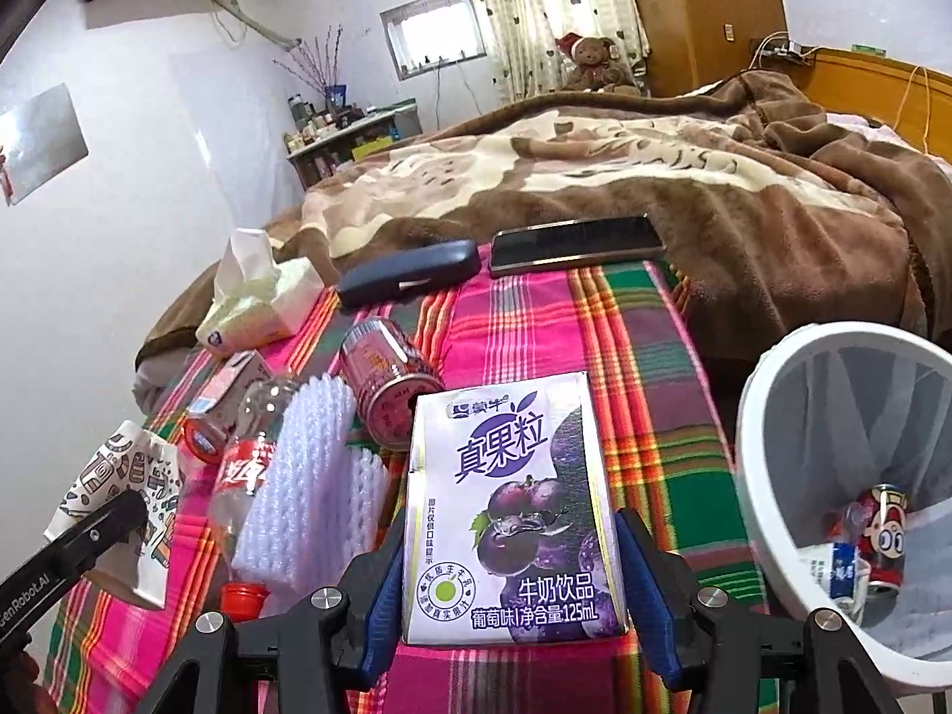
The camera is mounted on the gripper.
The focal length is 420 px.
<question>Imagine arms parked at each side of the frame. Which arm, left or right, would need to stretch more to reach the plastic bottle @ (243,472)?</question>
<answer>Right.</answer>
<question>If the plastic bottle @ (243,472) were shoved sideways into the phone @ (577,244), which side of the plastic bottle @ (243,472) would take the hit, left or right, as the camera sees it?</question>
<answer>Right.</answer>
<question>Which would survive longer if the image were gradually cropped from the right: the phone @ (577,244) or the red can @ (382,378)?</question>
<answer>The red can.</answer>
